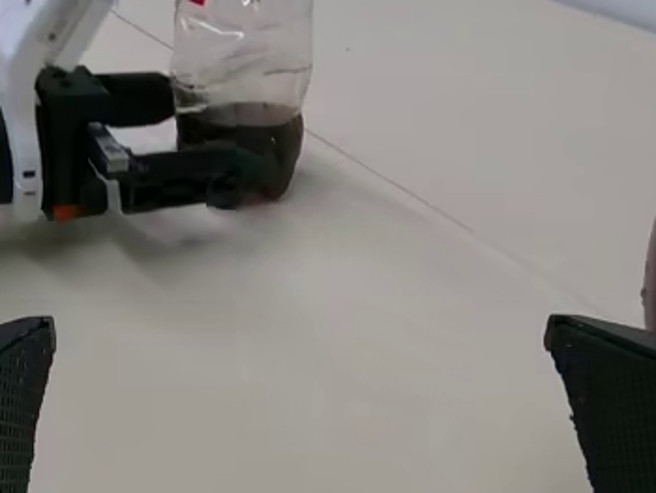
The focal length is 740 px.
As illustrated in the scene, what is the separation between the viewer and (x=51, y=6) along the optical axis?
267 mm

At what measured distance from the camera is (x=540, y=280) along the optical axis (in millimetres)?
344

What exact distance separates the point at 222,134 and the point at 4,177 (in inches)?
4.09

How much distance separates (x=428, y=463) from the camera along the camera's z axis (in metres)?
0.247

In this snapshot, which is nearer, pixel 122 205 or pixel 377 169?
pixel 122 205

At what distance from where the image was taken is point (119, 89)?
316mm

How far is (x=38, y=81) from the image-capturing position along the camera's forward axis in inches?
11.24

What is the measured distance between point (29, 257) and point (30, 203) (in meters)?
0.030

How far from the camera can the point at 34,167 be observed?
288mm

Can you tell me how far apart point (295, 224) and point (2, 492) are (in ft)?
0.943

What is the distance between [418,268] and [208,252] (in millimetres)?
95

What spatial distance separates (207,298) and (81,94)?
0.327 feet

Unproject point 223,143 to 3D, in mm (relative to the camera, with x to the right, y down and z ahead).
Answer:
(-47, -46, 329)

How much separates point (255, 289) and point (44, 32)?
5.29 inches

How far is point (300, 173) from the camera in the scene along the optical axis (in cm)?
40.4

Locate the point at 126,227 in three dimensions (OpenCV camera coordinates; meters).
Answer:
(-0.096, -0.009, 0.341)

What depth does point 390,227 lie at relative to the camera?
368mm

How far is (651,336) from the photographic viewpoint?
91 mm

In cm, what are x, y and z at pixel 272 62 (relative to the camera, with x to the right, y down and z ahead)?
(-2.6, -8.4, 34.1)

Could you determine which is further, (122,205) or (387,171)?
(387,171)
